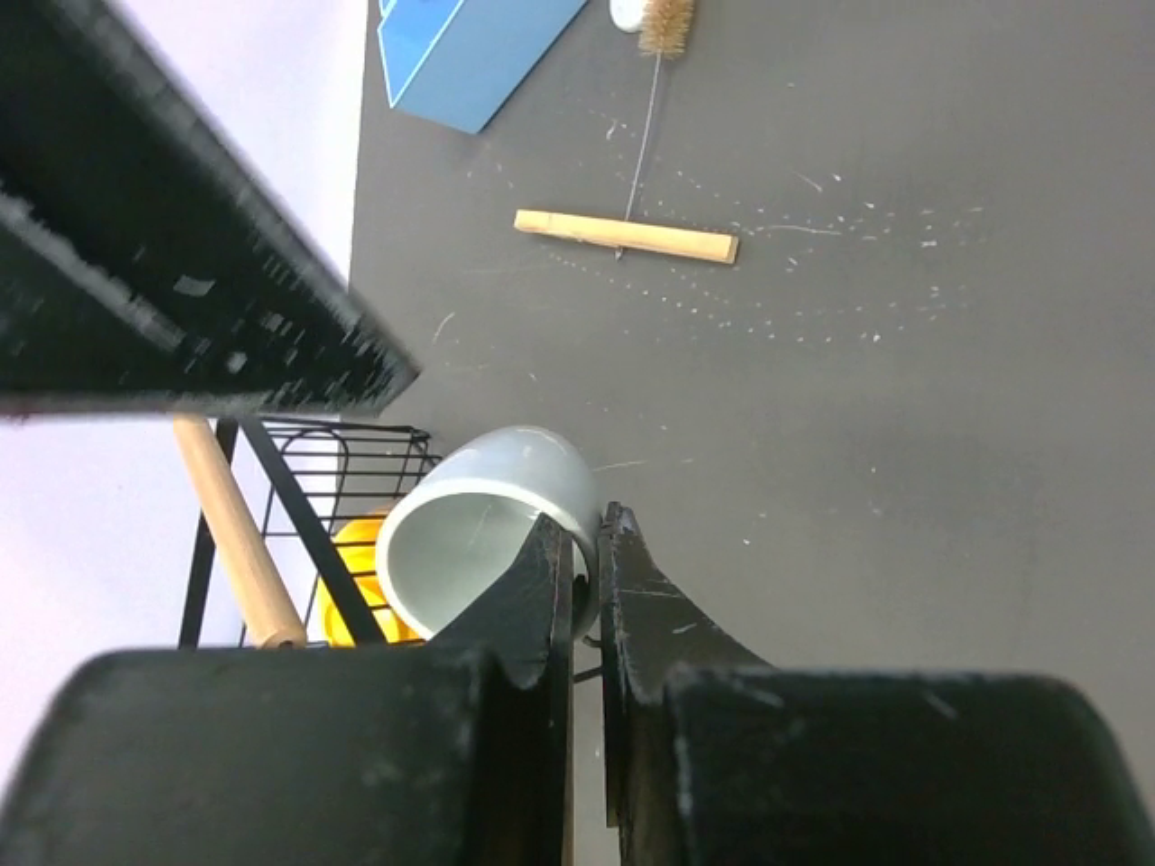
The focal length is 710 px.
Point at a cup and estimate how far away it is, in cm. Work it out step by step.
Position in the image: (455, 533)
Endpoints: (377, 561), (597, 490)
Apparent span = √((597 − 377)² + (561 − 490)²) = 231 px
Physical span ≈ 4.5 cm
Distance = focal length × physical span / apparent span = 710 × 4.5 / 231 = 13.8 cm
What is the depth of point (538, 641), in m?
0.079
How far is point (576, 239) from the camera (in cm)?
42.7
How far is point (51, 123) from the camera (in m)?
0.084
